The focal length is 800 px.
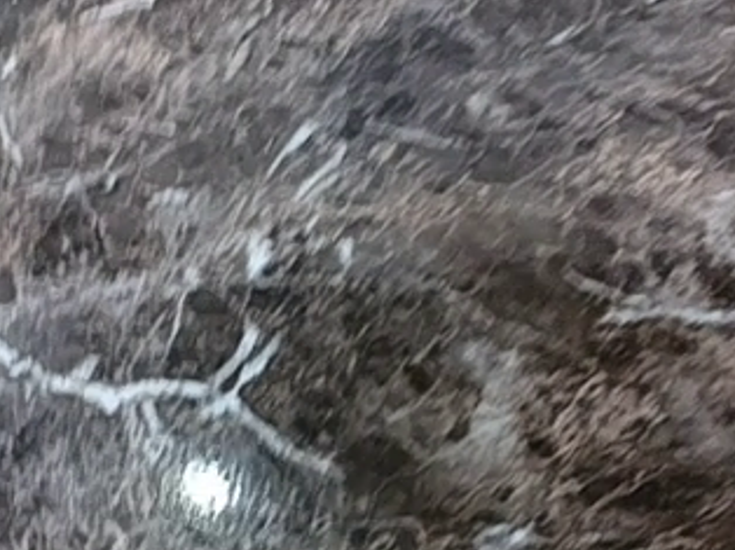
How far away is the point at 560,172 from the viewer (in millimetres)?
242

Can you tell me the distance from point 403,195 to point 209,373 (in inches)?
3.31

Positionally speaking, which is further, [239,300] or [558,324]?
[239,300]

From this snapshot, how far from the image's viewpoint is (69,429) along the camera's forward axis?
0.869 ft

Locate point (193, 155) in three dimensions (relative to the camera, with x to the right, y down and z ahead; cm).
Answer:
(-6.4, -4.4, 28.9)

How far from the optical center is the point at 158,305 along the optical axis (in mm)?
270

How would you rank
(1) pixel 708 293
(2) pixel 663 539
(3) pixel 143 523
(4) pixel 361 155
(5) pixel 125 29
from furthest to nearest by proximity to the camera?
1. (5) pixel 125 29
2. (4) pixel 361 155
3. (3) pixel 143 523
4. (1) pixel 708 293
5. (2) pixel 663 539

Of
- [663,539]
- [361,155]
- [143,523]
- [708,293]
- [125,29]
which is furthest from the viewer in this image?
[125,29]

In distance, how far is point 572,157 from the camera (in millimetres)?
243

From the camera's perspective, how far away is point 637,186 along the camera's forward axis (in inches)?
9.16

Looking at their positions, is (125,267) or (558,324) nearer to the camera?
(558,324)

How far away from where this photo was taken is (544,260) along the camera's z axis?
0.233 metres

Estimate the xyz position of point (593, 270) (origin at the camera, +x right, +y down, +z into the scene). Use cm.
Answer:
(6.6, -0.2, 22.8)

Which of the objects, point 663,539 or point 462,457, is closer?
point 663,539

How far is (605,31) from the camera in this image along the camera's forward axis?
0.257 meters

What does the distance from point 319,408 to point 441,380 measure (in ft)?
0.125

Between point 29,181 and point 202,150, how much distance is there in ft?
0.277

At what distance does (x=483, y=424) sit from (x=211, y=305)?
0.327 ft

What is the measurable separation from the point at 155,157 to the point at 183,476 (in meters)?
0.120

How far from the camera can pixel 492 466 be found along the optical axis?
0.216 m

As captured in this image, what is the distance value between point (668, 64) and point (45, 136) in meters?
0.246

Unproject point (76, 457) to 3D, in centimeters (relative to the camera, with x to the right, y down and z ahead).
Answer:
(-10.2, 6.0, 26.0)

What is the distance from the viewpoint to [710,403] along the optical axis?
0.203m
